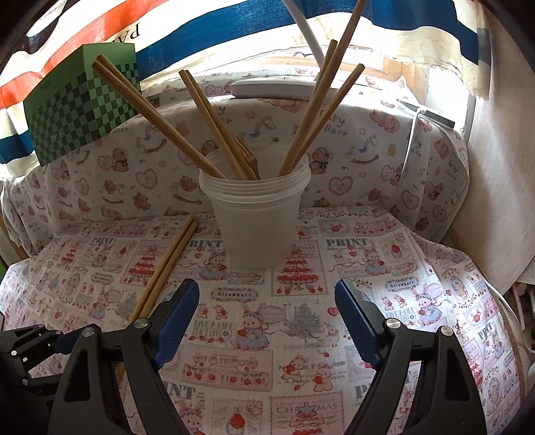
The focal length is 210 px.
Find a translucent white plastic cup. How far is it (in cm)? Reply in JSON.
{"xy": [255, 213], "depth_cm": 15.5}
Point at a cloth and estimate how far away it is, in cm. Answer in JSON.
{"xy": [127, 174], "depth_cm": 23.2}
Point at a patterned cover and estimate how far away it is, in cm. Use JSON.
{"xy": [266, 358], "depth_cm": 13.8}
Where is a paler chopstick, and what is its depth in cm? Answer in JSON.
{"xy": [125, 92], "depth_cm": 6.7}
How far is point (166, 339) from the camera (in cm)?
6.8
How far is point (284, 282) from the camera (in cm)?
19.5
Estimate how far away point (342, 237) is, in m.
0.24
